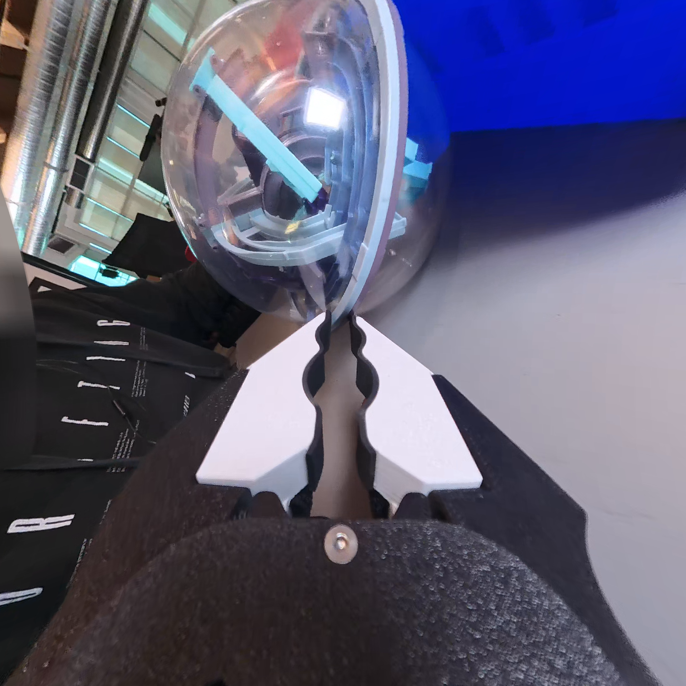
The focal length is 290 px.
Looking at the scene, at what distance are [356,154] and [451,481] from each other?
0.389 ft

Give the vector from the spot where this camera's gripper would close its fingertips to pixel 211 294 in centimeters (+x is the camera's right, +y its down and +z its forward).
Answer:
(-22.3, -6.8, 33.5)

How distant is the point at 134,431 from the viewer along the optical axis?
0.296 meters

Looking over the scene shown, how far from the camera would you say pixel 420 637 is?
0.131 feet

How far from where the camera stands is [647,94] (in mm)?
112

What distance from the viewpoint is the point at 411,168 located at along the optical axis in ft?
0.431

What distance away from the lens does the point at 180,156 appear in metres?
0.143

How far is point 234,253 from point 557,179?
0.166m

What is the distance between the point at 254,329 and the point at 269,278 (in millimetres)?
277

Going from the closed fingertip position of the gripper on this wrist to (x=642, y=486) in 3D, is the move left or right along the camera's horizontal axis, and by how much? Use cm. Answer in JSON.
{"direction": "right", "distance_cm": 9.1}

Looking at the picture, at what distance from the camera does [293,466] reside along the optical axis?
0.221ft

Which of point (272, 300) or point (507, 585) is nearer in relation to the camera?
point (507, 585)

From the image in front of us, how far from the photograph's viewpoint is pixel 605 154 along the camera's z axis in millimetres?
131

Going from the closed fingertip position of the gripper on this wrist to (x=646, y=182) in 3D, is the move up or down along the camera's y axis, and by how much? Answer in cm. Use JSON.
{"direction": "up", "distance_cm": 5.0}

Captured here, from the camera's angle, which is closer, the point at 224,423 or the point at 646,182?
the point at 224,423

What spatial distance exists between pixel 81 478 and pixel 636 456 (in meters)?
0.365

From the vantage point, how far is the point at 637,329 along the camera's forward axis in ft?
0.332

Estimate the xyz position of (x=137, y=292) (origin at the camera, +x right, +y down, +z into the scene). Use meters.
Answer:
(-0.335, -0.082, 0.468)

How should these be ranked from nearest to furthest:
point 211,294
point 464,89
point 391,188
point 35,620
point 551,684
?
point 551,684 < point 391,188 < point 464,89 < point 35,620 < point 211,294

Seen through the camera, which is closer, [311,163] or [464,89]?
[311,163]

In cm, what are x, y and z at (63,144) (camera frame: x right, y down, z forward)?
(-457.9, -324.1, 470.8)

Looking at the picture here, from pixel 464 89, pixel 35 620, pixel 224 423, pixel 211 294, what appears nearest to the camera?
pixel 224 423

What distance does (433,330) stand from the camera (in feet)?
0.558

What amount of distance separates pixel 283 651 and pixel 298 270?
129mm

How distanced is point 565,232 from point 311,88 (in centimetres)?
12.8

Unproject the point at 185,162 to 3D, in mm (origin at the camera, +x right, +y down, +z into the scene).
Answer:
(-78, -89, 143)

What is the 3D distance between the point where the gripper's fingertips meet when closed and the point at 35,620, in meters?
0.299
